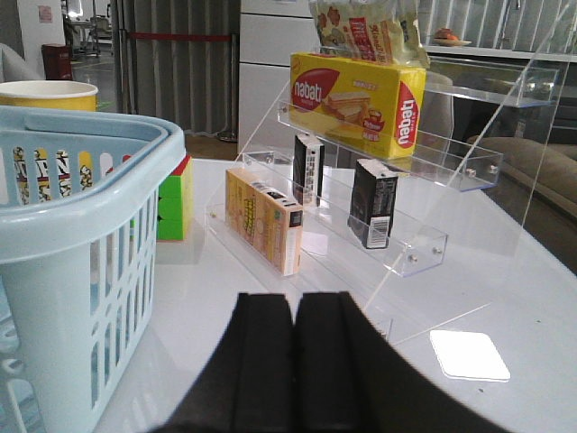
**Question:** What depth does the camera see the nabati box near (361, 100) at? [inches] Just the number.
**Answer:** 18.7

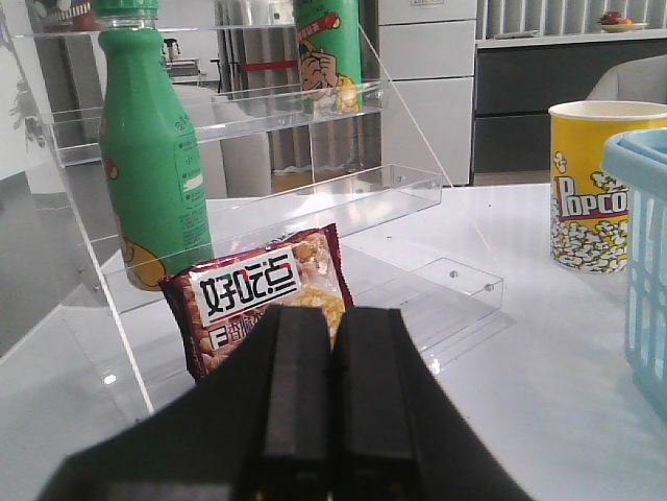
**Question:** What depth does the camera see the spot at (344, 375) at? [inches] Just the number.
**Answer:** 3.5

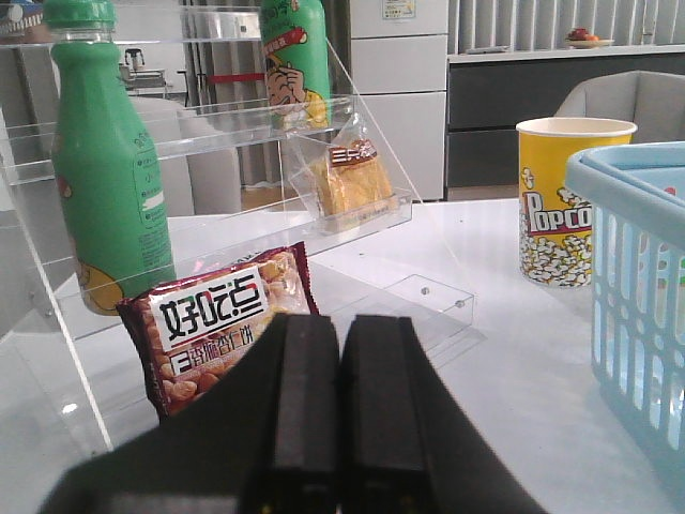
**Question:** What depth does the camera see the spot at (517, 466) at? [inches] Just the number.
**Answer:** 14.0

